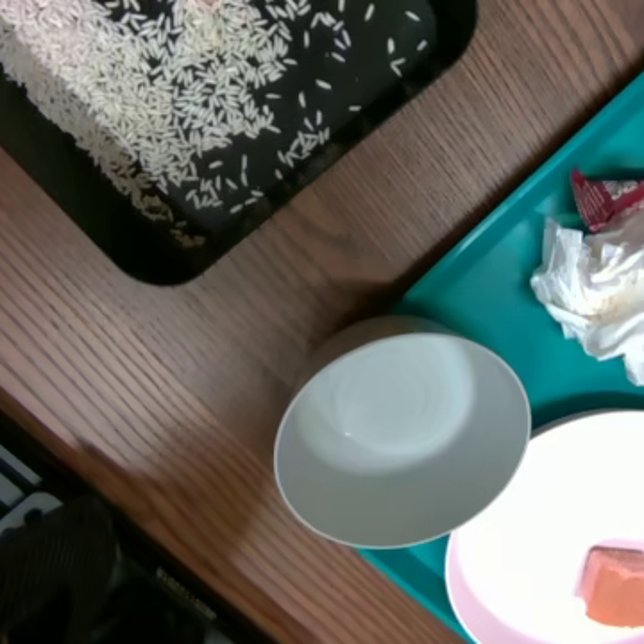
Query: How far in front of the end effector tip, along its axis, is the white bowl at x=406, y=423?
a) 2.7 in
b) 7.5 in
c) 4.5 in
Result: b) 7.5 in
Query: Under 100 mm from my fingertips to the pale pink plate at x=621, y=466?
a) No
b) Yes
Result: a) No
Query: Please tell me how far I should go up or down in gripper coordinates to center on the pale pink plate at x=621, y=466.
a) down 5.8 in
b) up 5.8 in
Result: a) down 5.8 in
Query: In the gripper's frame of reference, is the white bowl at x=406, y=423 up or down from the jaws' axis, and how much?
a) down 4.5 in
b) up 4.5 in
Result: a) down 4.5 in
